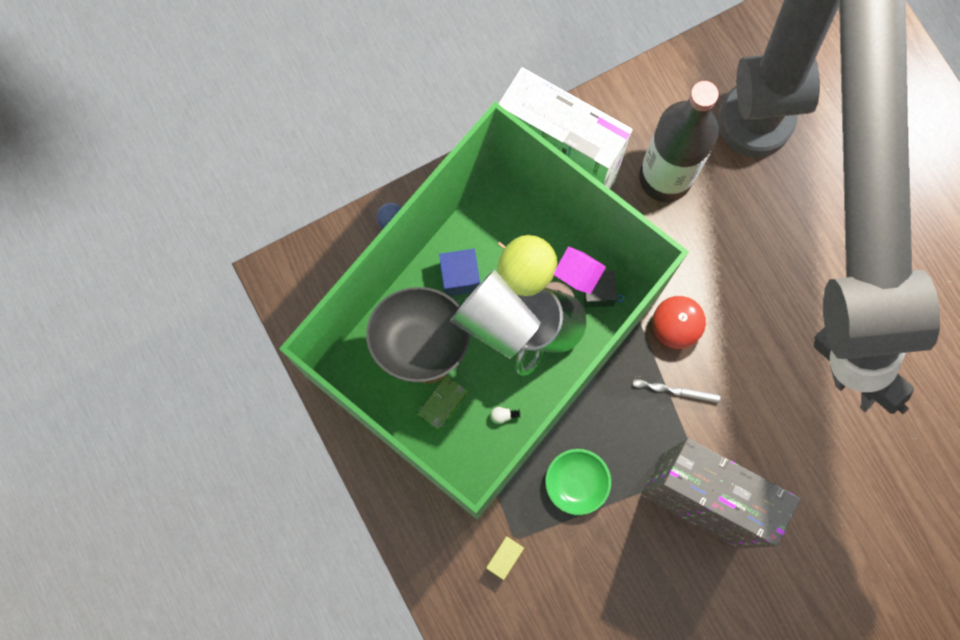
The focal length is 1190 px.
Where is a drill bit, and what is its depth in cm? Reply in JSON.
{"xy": [679, 391], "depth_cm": 160.1}
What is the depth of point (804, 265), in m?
1.64
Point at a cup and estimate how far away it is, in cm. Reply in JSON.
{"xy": [497, 316], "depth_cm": 140.4}
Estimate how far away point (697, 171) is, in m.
1.56
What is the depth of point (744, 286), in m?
1.64
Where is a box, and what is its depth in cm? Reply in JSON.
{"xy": [720, 496], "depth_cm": 136.9}
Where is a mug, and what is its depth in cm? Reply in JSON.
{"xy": [549, 325], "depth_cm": 160.0}
